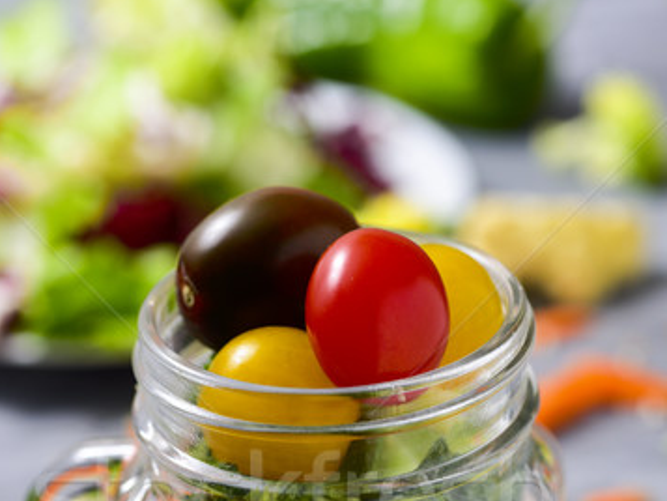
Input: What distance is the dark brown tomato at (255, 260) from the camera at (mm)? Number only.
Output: 351
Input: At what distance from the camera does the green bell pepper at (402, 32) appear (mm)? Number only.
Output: 815
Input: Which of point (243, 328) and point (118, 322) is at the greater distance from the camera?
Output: point (118, 322)
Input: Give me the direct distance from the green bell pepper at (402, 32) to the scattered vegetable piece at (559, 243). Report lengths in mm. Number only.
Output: 210
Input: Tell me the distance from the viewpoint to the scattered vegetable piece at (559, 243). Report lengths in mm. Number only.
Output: 636
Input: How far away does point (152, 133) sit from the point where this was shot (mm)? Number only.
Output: 675
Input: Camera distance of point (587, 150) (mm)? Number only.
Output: 738
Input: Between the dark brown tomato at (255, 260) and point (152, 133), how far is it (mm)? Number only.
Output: 335
